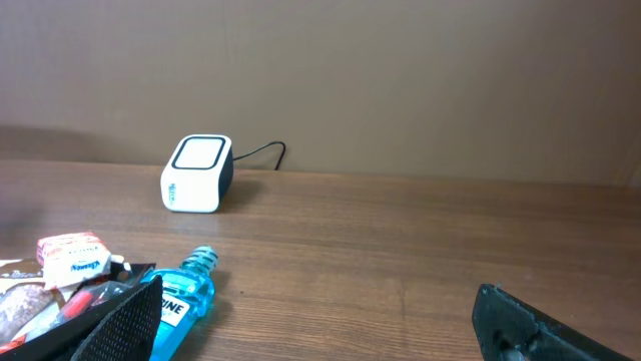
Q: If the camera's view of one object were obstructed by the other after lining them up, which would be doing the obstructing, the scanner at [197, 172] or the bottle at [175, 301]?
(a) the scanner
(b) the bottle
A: b
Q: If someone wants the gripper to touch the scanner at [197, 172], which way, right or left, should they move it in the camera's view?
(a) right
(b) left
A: b
